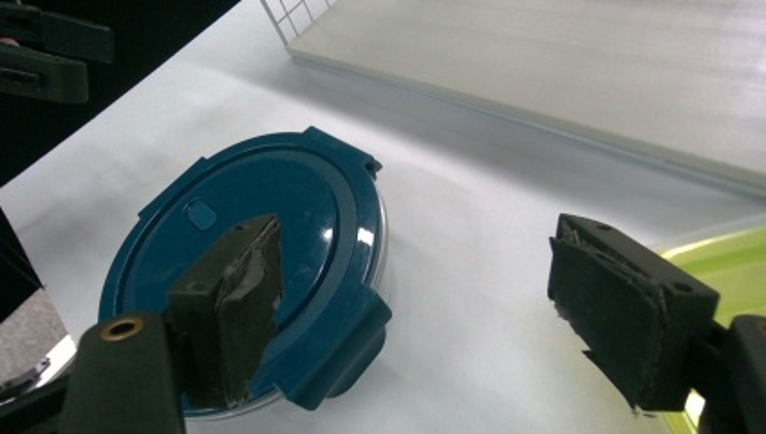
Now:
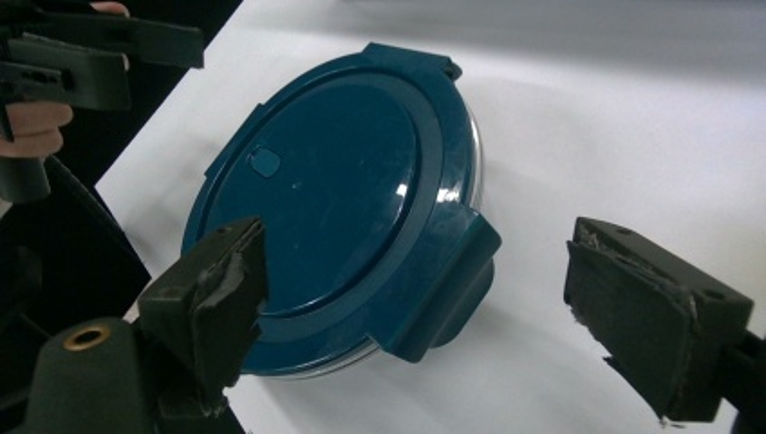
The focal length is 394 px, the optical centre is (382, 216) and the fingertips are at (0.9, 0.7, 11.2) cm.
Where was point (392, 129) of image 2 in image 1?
[318, 209]
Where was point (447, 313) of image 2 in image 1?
[342, 371]
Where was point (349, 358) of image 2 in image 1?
[255, 405]
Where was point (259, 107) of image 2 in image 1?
[202, 160]
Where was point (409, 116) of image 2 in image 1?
[333, 201]
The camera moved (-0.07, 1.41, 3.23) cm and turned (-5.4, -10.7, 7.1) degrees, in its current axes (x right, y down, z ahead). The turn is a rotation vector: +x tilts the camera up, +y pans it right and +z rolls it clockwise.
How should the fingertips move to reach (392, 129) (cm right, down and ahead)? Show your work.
Match in image 1: (318, 209)
Lens distortion: small
Without the rotation = (318, 209) rotated by (5.4, 10.7, -7.1) degrees = (389, 175)
Parallax in y = 175 − 129 = 46 px
Pixels from centre = 175 − 216 = -41 px
Depth = (focal length × move down − pixels from centre × move ahead) / parallax = (394 × 1.41 − (-41) × 3.23) / 46 = (555.54 − (-132.43)) / 46 = 687.97 / 46 = 15.0 cm
Right of the camera = (x − centre x) × depth / focal length = (392 − 382) × 15.0 / 394 = 0.4 cm
Down from the camera = (y − centre y) × depth / focal length = (129 − 216) × 15.0 / 394 = -3.3 cm
From the fingertips = (right, down, depth) − fingertips = (0.4, -3.3, 15.0) − (0.9, 0.7, 11.2) = (-0.5, -4.0, 3.8) cm
Would the fingertips close on that exact spot? no
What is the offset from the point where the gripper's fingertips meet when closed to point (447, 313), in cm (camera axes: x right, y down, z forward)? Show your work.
Match in image 1: (342, 371)
Lens distortion: small
Without the rotation = (342, 371) rotated by (5.4, 10.7, -7.1) degrees = (432, 329)
Parallax in y = 329 − 313 = 16 px
Pixels from centre = 329 − 216 = 113 px
Depth = (focal length × move down − pixels from centre × move ahead) / parallax = (394 × 1.41 − 113 × 3.23) / 16 = (555.54 − 364.99) / 16 = 190.55 / 16 = 11.9 cm
Right of the camera = (x − centre x) × depth / focal length = (447 − 382) × 11.9 / 394 = 2.0 cm
Down from the camera = (y − centre y) × depth / focal length = (313 − 216) × 11.9 / 394 = 2.9 cm
From the fingertips = (right, down, depth) − fingertips = (2.0, 2.9, 11.9) − (0.9, 0.7, 11.2) = (1.1, 2.2, 0.7) cm
Would the fingertips close on that exact spot? no
